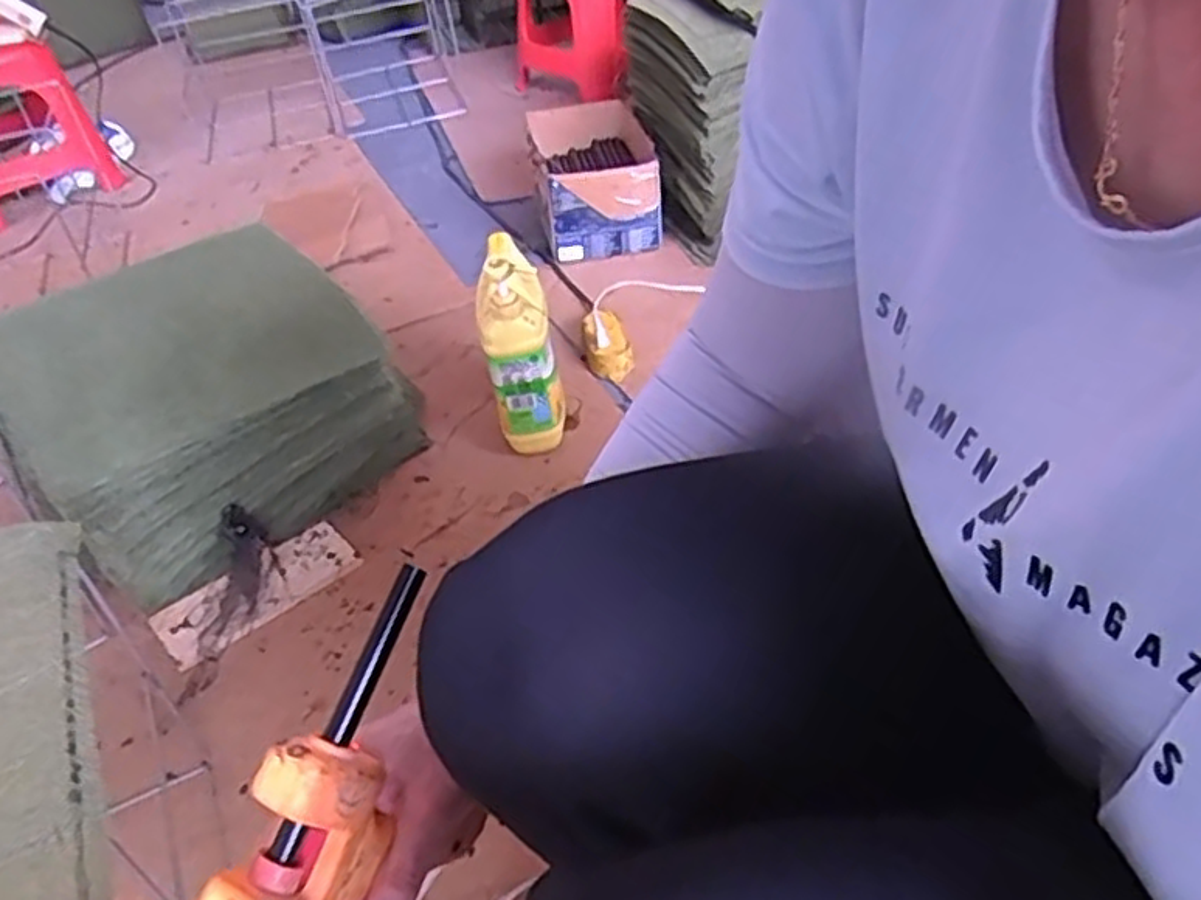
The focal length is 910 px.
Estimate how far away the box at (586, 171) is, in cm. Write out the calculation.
Edges: (585, 103), (611, 256)
Physical size ≈ 25.2 cm
Apparent size = √((611 - 585)² + (256 - 103)²) = 155 px
Distance = focal length · physical size / apparent size = 910 · 25.2 / 155 = 147.9 cm
